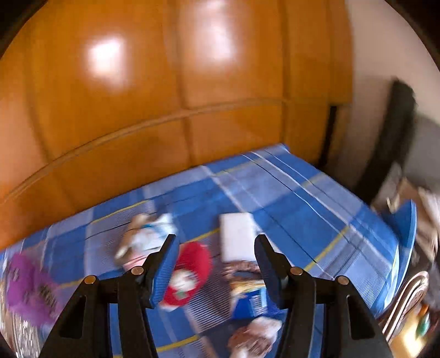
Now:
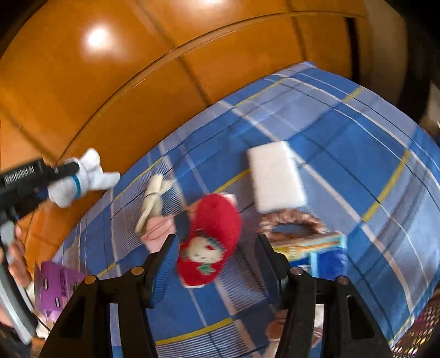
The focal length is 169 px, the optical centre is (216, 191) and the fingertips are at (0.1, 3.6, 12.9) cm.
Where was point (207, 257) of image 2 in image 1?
[182, 286]
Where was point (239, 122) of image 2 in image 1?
[216, 190]
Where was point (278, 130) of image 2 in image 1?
[246, 204]
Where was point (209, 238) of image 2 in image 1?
[186, 272]
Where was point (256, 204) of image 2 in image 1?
[221, 255]
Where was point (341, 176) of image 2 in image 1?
[288, 243]
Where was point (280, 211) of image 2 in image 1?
[239, 262]
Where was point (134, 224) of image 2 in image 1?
[114, 250]
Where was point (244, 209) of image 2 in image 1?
[212, 257]
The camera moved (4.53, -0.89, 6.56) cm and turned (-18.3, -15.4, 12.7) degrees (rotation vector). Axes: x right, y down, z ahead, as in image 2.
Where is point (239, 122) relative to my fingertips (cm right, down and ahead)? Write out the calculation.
Match in image 1: (216, 190)
Lens distortion: too large to triangulate
Estimated depth: about 28.1 cm
Right of the camera: about 4.1 cm
Down from the camera: about -12.2 cm
Offset = (right, down, depth) - fingertips = (4.1, -12.2, 28.1) - (0.1, 3.6, 12.9) = (4.0, -15.8, 15.2) cm
Is that point where the fingertips would close? no
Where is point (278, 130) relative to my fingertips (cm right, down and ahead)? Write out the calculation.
Match in image 1: (246, 204)
Lens distortion: too large to triangulate
Estimated depth: about 23.6 cm
Right of the camera: about 9.5 cm
Down from the camera: about -9.3 cm
Offset = (right, down, depth) - fingertips = (9.5, -9.3, 23.6) - (0.1, 3.6, 12.9) = (9.4, -12.9, 10.7) cm
Is that point where the fingertips would close? no
